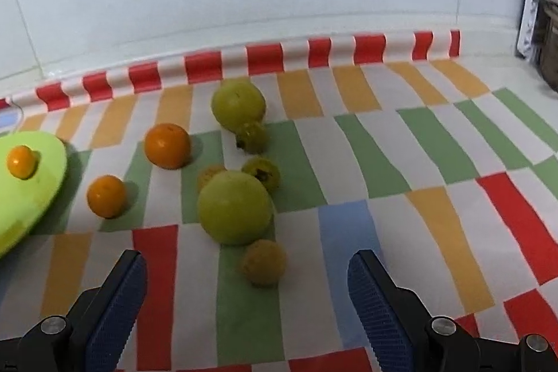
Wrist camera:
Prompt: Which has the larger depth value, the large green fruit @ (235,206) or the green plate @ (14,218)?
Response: The green plate is more distant.

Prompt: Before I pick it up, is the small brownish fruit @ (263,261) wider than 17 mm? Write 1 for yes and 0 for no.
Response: 1

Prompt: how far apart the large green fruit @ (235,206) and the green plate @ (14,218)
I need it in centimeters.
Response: Approximately 21.2 cm.

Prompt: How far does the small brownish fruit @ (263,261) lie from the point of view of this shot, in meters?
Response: 0.201 m from the camera.

